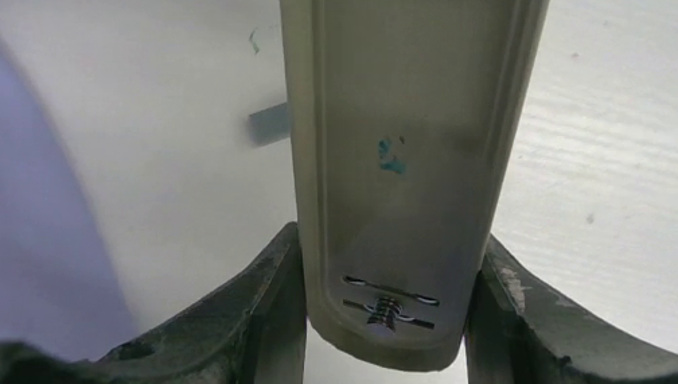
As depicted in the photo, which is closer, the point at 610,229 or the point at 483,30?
the point at 483,30

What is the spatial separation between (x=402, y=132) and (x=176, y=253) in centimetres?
17.5

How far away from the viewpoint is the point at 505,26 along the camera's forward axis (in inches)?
2.94

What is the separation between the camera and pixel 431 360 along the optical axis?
129 millimetres

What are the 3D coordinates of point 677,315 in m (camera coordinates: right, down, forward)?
(0.141, 0.052, 0.231)

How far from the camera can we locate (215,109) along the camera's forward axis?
9.71 inches

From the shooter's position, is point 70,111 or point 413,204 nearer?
point 413,204

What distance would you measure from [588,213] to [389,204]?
16.5 centimetres

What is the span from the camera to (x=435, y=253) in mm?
106

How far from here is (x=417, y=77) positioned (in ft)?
0.271

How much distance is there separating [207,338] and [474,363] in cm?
5.6

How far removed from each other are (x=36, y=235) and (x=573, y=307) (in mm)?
199

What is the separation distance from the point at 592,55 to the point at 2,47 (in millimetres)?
250

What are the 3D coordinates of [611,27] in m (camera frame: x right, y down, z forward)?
(0.119, -0.071, 0.239)

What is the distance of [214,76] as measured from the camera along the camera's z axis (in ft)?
0.812

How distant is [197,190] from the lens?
0.245 meters

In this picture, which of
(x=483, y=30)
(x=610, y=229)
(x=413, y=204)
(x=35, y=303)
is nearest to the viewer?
(x=483, y=30)

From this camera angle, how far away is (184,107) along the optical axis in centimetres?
24.7

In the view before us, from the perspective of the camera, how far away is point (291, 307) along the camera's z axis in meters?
0.107

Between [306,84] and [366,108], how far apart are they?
0.010 meters

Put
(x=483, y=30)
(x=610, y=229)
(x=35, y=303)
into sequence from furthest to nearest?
(x=610, y=229) → (x=35, y=303) → (x=483, y=30)

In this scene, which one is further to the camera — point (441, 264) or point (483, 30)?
point (441, 264)

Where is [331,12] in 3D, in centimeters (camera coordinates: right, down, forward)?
(-0.1, -2.5, 8.1)
